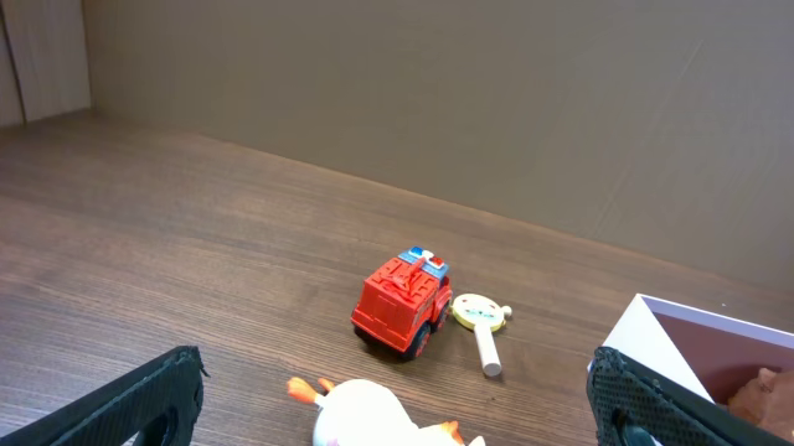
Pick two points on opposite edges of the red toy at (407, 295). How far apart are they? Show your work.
Actual size ≈ 8.3 cm
Edge pixels: (384, 342), (429, 252)
Size in the image = √((429 - 384)² + (342 - 252)²) = 101 px
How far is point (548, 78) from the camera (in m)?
0.528
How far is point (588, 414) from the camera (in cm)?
32.5
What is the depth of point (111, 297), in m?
0.314
